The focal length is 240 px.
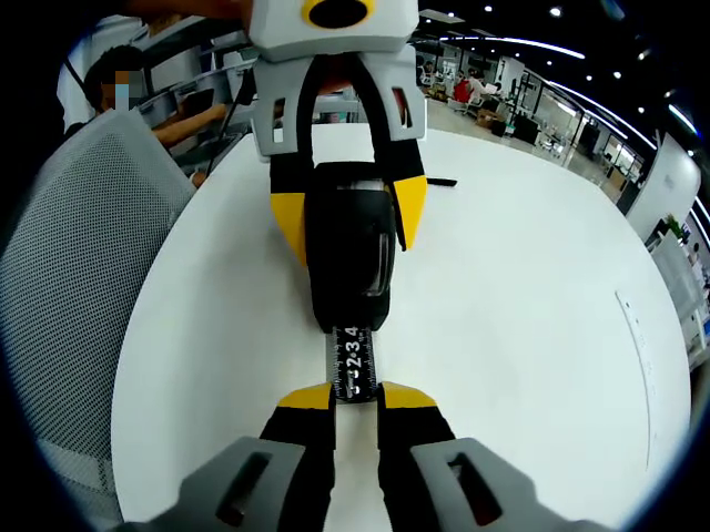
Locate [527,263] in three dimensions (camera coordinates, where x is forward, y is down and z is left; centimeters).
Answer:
(19.1, -1.2, -16.8)

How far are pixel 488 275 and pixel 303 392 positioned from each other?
6.62 inches

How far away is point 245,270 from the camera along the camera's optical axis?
170 mm

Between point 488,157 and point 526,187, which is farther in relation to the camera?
point 488,157

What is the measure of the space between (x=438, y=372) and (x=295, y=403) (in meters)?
0.089

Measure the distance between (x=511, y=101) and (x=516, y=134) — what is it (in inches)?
27.19

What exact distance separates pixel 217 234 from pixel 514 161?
540mm

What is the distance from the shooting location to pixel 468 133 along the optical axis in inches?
103.91

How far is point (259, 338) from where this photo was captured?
138 millimetres

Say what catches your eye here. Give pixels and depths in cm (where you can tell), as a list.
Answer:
- blade (353, 364): 12.2 cm
- chair (78, 310)
- case (351, 253): 10.8 cm

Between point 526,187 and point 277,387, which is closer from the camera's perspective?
point 277,387

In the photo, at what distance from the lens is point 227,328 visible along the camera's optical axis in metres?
0.140

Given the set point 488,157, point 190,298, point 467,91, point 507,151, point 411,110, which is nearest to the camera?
point 411,110

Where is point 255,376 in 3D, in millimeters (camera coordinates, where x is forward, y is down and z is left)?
(123, 61, 62)

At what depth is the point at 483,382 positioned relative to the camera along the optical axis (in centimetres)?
12.4

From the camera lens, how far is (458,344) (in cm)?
14.1

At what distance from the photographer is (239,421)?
0.104 m

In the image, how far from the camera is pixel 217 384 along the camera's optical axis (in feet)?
0.380
